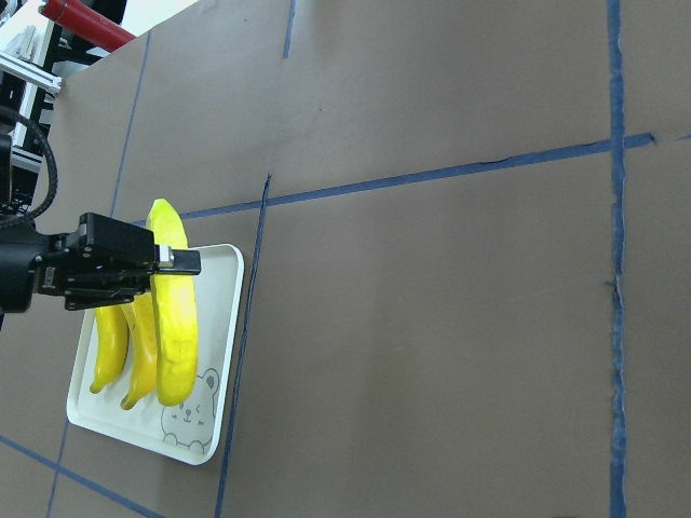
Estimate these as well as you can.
The surface at 286,397 has a depth from the camera of 53.4 centimeters.
The surface at 303,164 lies at roughly 60.3 centimeters from the camera.
The estimated depth of the surface at 580,485 from the camera is 34.7 centimeters.
The picture puts the surface at 546,106 at a depth of 42.7 centimeters.
The surface at 195,227 sits 71.5 centimeters from the camera.
The camera sees the surface at 484,110 at a depth of 46.5 centimeters.
